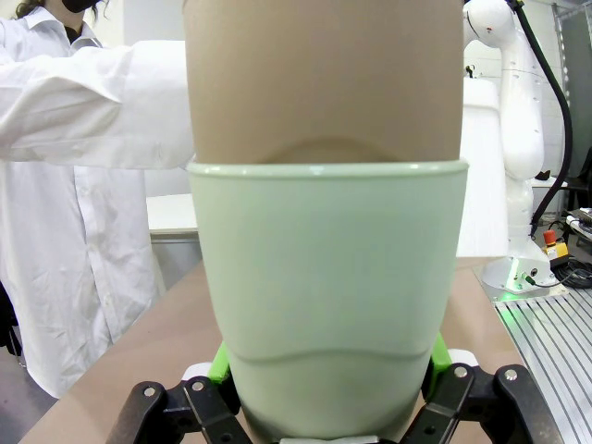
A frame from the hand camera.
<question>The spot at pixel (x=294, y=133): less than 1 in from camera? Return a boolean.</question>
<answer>false</answer>
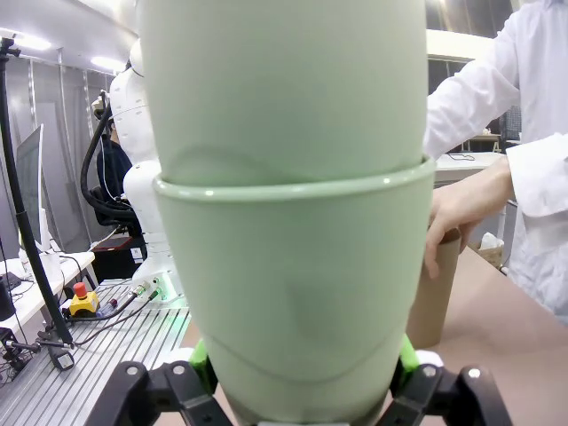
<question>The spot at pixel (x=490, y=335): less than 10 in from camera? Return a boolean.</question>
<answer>false</answer>
